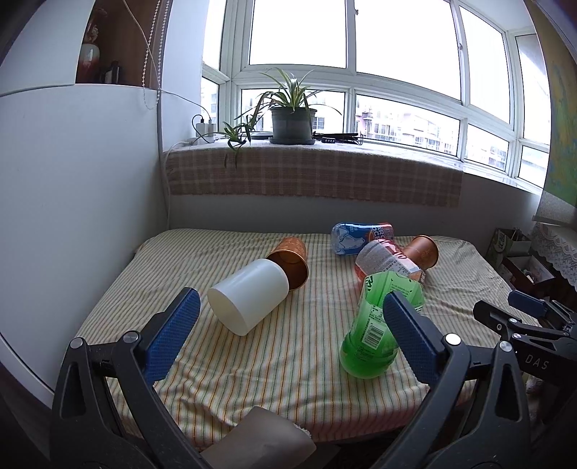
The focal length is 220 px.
Between the white cup near (245, 297) and the copper cup near (421, 249), which would max() with key set to pixel x return, the copper cup near (421, 249) or the white cup near (245, 297)? Answer: The copper cup.
If someone meant to list the copper cup near (421, 249) and the white cup near (245, 297) from right to left but mistakenly went left to right, which would they name first, the white cup near (245, 297) or the copper cup near (421, 249)? Answer: The white cup.
